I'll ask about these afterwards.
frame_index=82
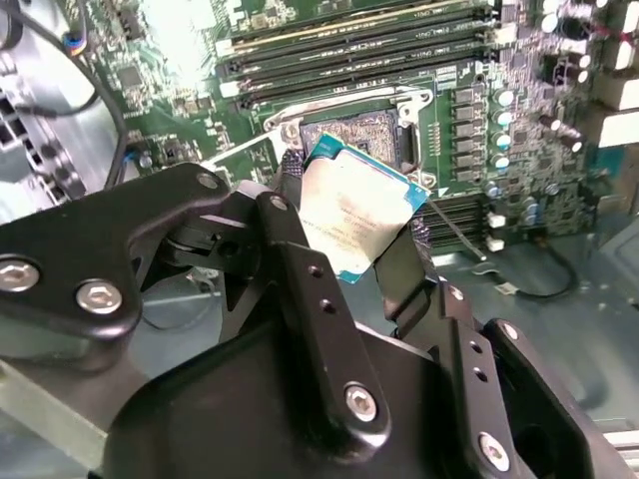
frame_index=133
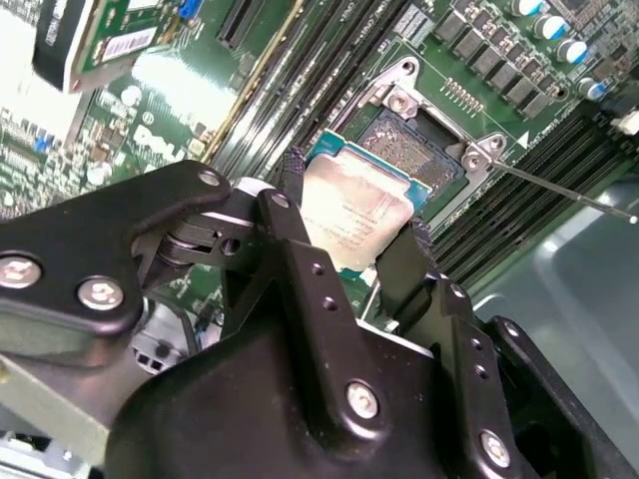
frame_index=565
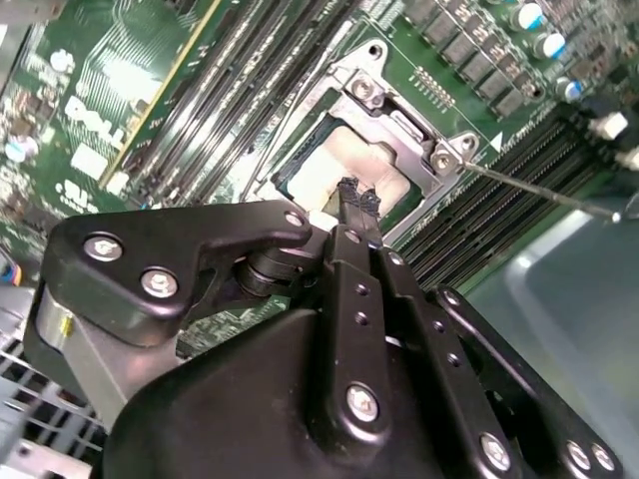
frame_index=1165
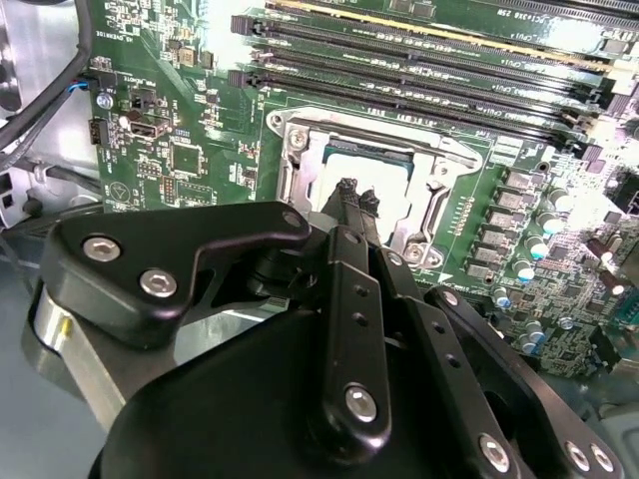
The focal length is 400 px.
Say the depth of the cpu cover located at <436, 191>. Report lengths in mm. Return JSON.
{"result_mm": 190}

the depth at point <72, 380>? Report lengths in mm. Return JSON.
{"result_mm": 78}

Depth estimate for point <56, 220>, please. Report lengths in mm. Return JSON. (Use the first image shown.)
{"result_mm": 69}

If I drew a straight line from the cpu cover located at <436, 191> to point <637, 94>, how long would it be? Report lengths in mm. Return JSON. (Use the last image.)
{"result_mm": 87}

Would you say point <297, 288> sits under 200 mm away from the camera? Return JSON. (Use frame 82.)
{"result": true}

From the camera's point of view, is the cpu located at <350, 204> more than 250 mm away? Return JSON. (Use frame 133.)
{"result": false}

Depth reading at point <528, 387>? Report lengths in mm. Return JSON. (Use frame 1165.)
{"result_mm": 92}

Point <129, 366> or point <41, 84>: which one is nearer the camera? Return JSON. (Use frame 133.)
{"result": "point <129, 366>"}

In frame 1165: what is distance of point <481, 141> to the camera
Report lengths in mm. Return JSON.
{"result_mm": 178}

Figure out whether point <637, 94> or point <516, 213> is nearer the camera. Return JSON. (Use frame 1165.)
{"result": "point <637, 94>"}

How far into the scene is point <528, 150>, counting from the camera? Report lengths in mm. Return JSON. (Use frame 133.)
{"result_mm": 187}

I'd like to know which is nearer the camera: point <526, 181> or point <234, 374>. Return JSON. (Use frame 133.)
{"result": "point <234, 374>"}

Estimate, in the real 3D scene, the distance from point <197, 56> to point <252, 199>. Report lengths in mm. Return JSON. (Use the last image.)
{"result_mm": 73}

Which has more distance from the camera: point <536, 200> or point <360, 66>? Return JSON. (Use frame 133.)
{"result": "point <536, 200>"}

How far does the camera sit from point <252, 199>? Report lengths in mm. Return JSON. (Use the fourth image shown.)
{"result_mm": 212}

